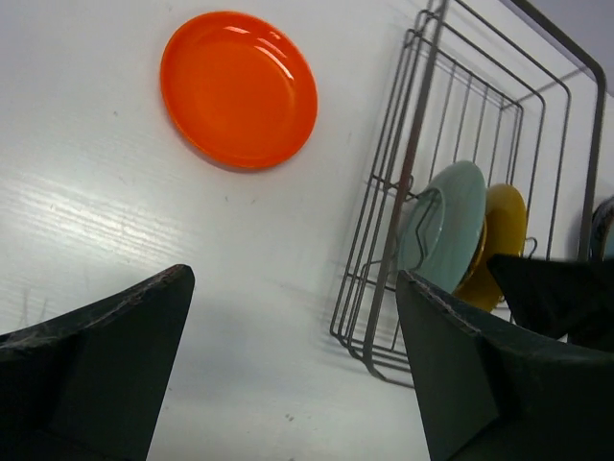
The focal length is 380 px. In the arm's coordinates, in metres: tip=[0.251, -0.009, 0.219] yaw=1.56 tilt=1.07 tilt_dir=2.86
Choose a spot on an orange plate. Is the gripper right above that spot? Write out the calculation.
Orange plate: at (238, 88)
Going straight down, the gripper lands at: (197, 278)
Gap right in the image ~ 0.028 m
Gap up in the image ~ 0.182 m
Image right, in the arm's axes = (cos(yaw), sin(yaw)) = (cos(1.56), sin(1.56)) = (0.011, 1.000)
Image up, in the arm's axes = (-sin(yaw), cos(yaw)) = (-1.000, 0.011)
Move = gap right * image right + gap up * image up = 0.028 * (0.011, 1.000) + 0.182 * (-1.000, 0.011) = (-0.182, 0.030) m
New position = tip + move = (0.251, -0.009) + (-0.182, 0.030) = (0.069, 0.021) m
Length of the move = sqrt((-0.182)**2 + 0.030**2) = 0.184 m
Lined up (within 0.02 m)? 0.184 >= 0.02, so no
